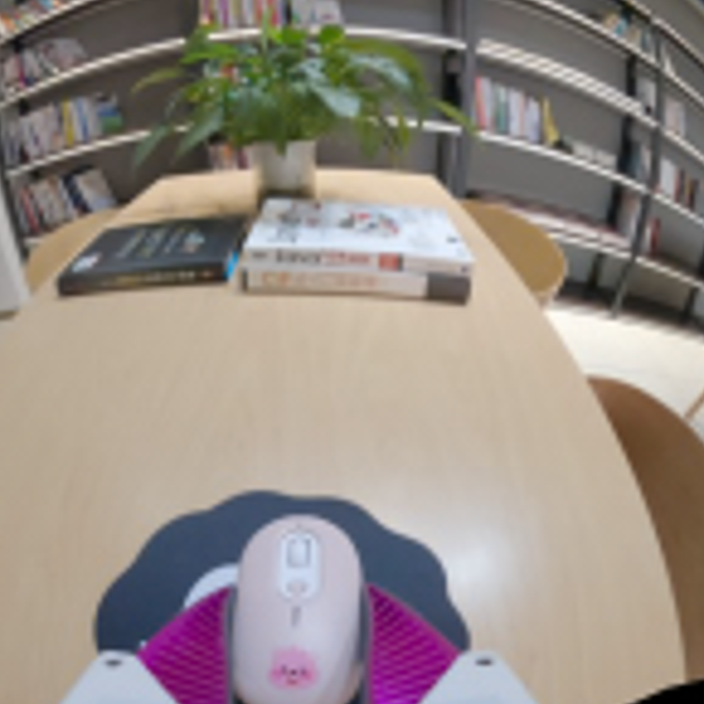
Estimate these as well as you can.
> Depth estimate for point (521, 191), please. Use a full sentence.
Seen from the camera, point (521, 191) lies at a depth of 209.4cm.
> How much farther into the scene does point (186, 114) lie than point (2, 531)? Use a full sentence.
In this image, point (186, 114) is behind point (2, 531) by roughly 151.8cm.
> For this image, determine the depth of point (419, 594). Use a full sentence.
From where the picture was taken, point (419, 594) is about 21.9cm away.
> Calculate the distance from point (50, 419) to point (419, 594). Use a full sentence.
The real-world distance between point (50, 419) and point (419, 594) is approximately 33.6cm.
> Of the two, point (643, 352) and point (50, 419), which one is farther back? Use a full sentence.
As for point (643, 352) and point (50, 419), the farther away is point (643, 352).
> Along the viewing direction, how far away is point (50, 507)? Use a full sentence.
Point (50, 507) has a depth from the camera of 23.9cm.
